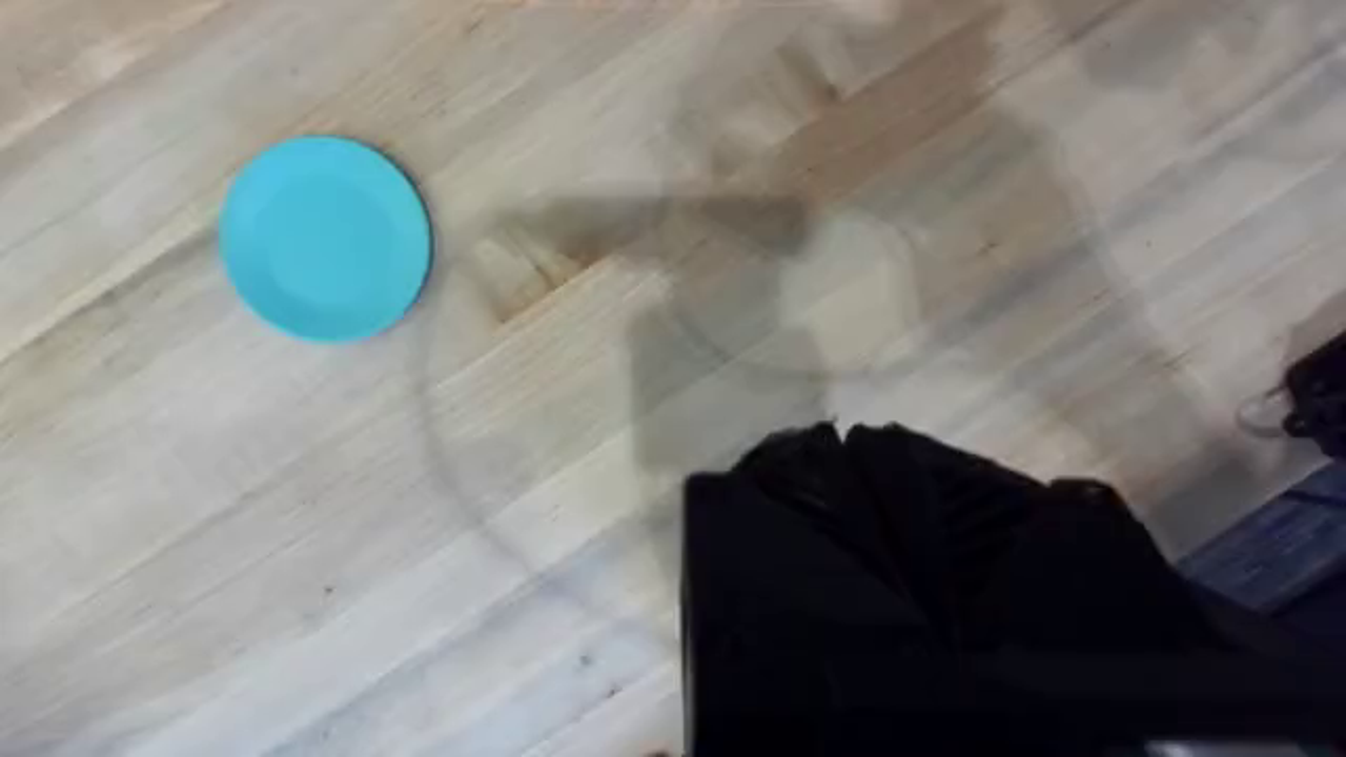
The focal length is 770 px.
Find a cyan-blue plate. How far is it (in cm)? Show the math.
Location: (324, 221)
Edges: (221, 239), (430, 239)
Span in pixels = 430 - 221 = 209 px
True span ≈ 11.6 cm
Distance = focal length · true span / span in pixels = 770 · 11.6 / 209 = 42.7 cm
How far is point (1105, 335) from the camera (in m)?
0.469
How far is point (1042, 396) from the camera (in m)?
0.472
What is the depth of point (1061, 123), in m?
0.452
